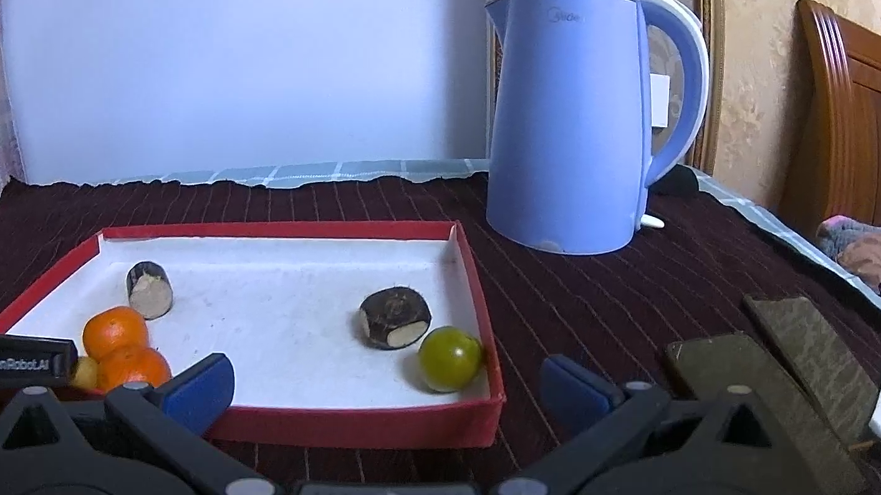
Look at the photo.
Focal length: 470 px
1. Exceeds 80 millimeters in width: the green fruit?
Nope.
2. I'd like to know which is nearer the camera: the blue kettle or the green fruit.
The green fruit.
